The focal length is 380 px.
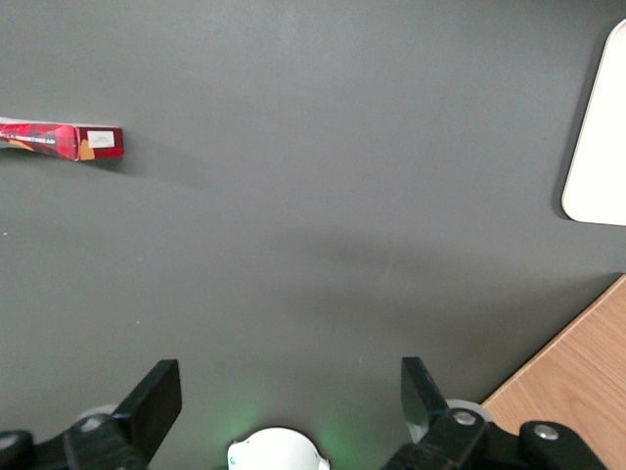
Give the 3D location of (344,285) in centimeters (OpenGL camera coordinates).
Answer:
(4.5, -7.1, -59.4)

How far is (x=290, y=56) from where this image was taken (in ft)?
1.64

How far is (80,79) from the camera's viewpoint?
51.2 cm

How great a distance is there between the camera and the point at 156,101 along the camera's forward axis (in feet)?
1.70

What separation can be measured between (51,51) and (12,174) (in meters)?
0.19

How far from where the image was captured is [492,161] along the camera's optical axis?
531 millimetres

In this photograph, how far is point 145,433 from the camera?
0.390ft

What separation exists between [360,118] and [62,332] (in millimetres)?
595

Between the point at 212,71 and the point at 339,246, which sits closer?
the point at 212,71

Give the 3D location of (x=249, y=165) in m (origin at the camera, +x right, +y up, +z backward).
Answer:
(-0.094, 0.106, -0.543)

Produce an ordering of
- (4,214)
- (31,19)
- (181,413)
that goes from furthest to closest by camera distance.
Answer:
(181,413) → (4,214) → (31,19)

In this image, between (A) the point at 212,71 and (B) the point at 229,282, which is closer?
(A) the point at 212,71

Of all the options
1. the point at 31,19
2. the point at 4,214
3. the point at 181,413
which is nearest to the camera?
the point at 31,19

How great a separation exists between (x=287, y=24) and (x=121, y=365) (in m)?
0.60

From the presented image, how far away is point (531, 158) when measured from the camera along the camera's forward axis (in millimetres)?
529

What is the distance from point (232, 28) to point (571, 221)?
0.55 meters

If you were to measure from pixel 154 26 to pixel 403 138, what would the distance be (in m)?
0.36

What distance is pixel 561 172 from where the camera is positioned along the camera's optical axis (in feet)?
1.75

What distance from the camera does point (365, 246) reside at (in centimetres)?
57.4

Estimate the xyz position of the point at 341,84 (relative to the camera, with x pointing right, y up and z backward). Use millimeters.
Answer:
(35, 208, -507)

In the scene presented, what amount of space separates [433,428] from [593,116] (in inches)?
22.54

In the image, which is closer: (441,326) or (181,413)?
(441,326)

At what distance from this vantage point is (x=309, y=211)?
0.56 metres
